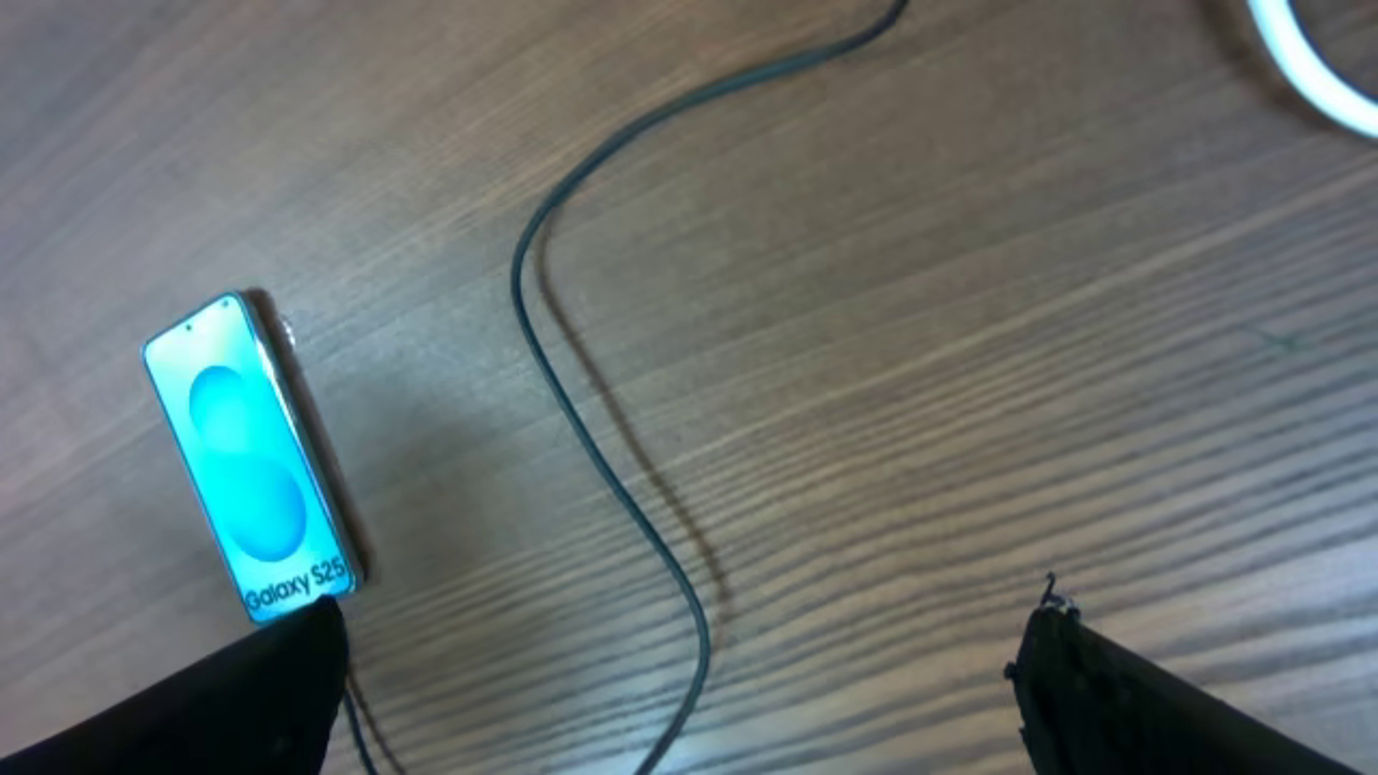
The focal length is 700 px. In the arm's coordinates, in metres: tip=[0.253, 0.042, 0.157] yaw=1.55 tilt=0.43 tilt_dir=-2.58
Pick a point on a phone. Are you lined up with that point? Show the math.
Phone: at (222, 379)
Where the gripper would land: (796, 449)
Error right in the picture ≈ -0.257 m
Error up in the picture ≈ 0.021 m
Picture right, in the arm's axes = (cos(yaw), sin(yaw)) = (cos(1.55), sin(1.55)) = (0.021, 1.000)
Picture up, in the arm's axes = (-sin(yaw), cos(yaw)) = (-1.000, 0.021)
Move = error right × picture right + error up × picture up = -0.257 × (0.021, 1.000) + 0.021 × (-1.000, 0.021) = (-0.026, -0.257) m
New position = tip + move = (0.253, 0.042) + (-0.026, -0.257) = (0.227, -0.215) m
Distance to move = √((-0.026)² + (-0.257)²) = 0.258 m
Lined up (within 0.02 m)? 0.258 ≥ 0.02, so no
